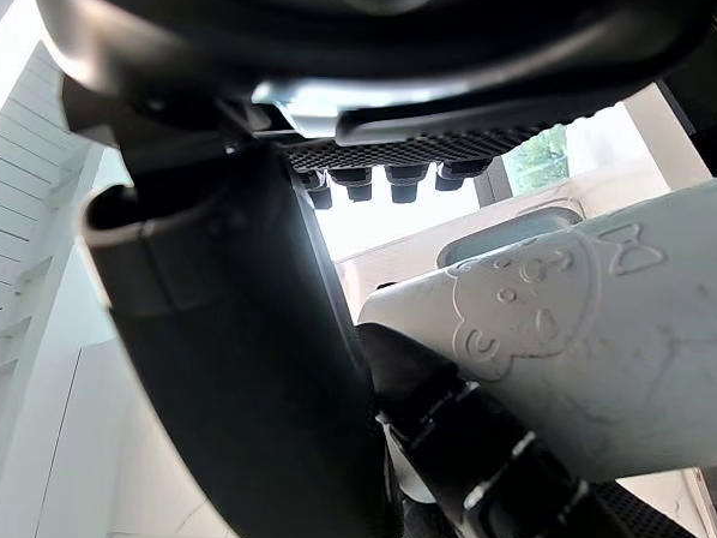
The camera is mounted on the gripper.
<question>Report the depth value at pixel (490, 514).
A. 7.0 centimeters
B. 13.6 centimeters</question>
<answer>A</answer>
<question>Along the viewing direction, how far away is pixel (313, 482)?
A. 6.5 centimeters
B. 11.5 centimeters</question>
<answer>A</answer>
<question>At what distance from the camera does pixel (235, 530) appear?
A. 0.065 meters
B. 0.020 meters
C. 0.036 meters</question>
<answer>A</answer>
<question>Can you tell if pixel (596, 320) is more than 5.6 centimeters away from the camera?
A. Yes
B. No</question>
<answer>A</answer>
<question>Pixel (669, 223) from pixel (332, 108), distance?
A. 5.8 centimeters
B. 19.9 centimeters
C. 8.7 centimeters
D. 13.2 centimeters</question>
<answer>C</answer>
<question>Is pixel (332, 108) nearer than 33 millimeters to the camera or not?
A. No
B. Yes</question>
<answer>A</answer>
